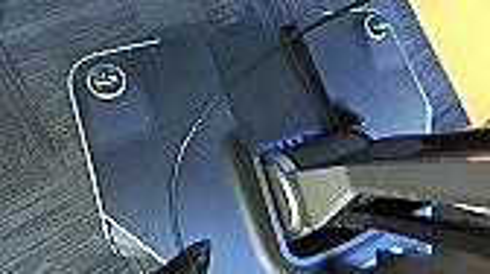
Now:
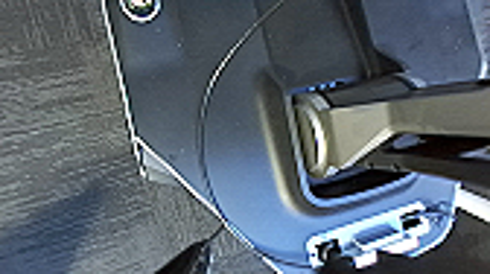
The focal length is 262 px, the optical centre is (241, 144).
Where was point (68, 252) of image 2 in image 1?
out of view
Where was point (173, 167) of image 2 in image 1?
[146, 242]
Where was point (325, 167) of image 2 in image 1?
[300, 227]
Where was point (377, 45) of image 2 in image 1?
[333, 99]
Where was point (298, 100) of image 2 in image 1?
[266, 161]
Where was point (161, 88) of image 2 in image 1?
[131, 162]
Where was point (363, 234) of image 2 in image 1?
out of view
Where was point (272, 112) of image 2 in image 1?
[243, 174]
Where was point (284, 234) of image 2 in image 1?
out of view
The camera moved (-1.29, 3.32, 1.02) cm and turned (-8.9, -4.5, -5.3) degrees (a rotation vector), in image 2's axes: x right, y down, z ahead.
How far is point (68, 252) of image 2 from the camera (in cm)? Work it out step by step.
Match in image 1: out of view, so can't triangulate
Estimated depth: about 63.6 cm
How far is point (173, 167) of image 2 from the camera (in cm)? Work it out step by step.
Match in image 1: (146, 242)
Lens distortion: small
Without the rotation = (146, 242) rotated by (8.9, 4.5, 5.3) degrees = (166, 189)
Parallax in y = 189 - 167 = 22 px
Pixels from centre = 189 - 144 = 45 px
Depth = (focal length * move down - pixels from centre * move ahead) / parallax = (262 * 3.32 - 45 * 1.02) / 22 = (869.84 - 45.9) / 22 = 823.94 / 22 = 37.5 cm
